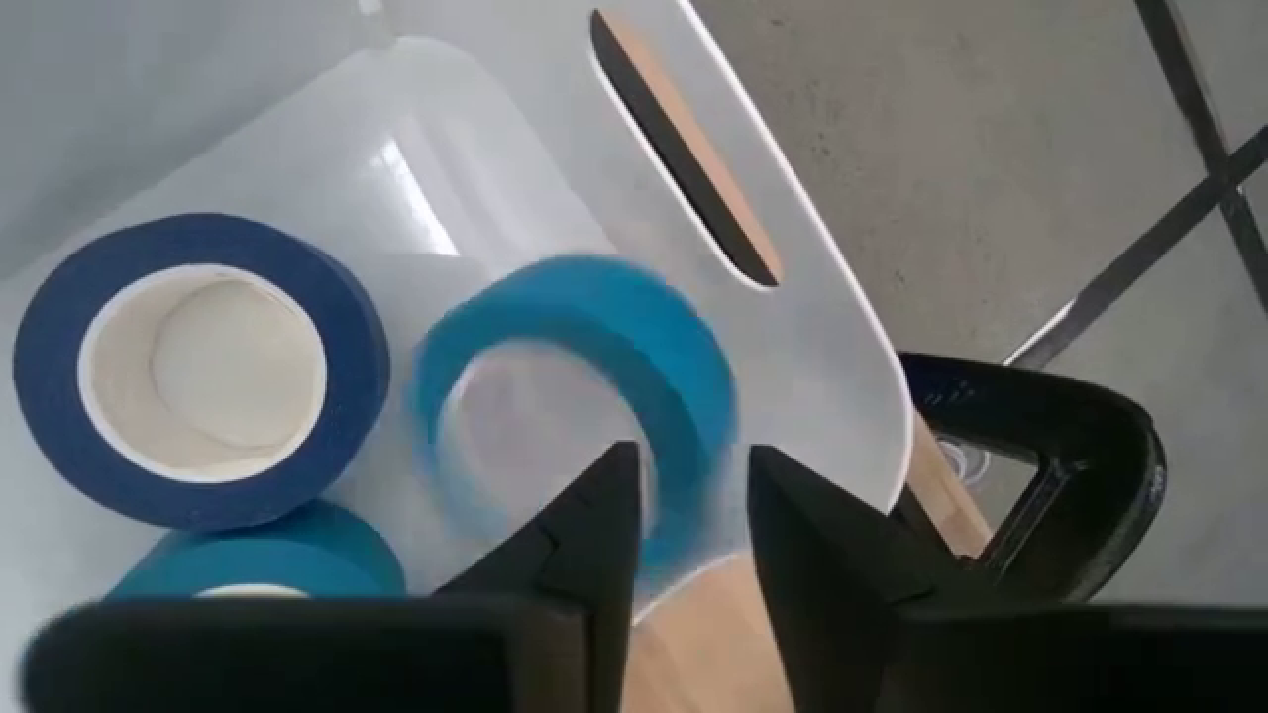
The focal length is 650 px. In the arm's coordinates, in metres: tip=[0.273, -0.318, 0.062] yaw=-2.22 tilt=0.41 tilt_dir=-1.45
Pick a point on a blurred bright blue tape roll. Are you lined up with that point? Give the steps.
Blurred bright blue tape roll: at (575, 405)
Going straight down, the gripper lands at: (627, 425)
Gap right in the image ≈ -0.013 m
Gap up in the image ≈ 0.005 m
Image right, in the arm's axes = (cos(yaw), sin(yaw)) = (cos(-2.22), sin(-2.22)) = (-0.605, -0.797)
Image up, in the arm's axes = (-sin(yaw), cos(yaw)) = (0.797, -0.605)
Move = gap right * image right + gap up * image up = -0.013 * (-0.605, -0.797) + 0.005 * (0.797, -0.605) = (0.012, 0.007) m
Target = tip + move = (0.273, -0.318) + (0.012, 0.007) = (0.285, -0.311) m
Distance to move = sqrt(0.012^2 + 0.007^2) = 0.014 m
Lined up (within 0.02 m)? 0.014 < 0.02, so yes
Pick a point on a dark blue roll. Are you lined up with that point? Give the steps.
Dark blue roll: at (199, 367)
Going straight down, the gripper lands at: (627, 425)
Gap right in the image ≈ -0.094 m
Gap up in the image ≈ 0.013 m
Image right, in the arm's axes = (cos(yaw), sin(yaw)) = (cos(-2.22), sin(-2.22)) = (-0.605, -0.797)
Image up, in the arm's axes = (-sin(yaw), cos(yaw)) = (0.797, -0.605)
Move = gap right * image right + gap up * image up = -0.094 * (-0.605, -0.797) + 0.013 * (0.797, -0.605) = (0.067, 0.067) m
Target = tip + move = (0.273, -0.318) + (0.067, 0.067) = (0.340, -0.251) m
Distance to move = sqrt(0.067^2 + 0.067^2) = 0.095 m
Lined up (within 0.02 m)? 0.095 >= 0.02, so no
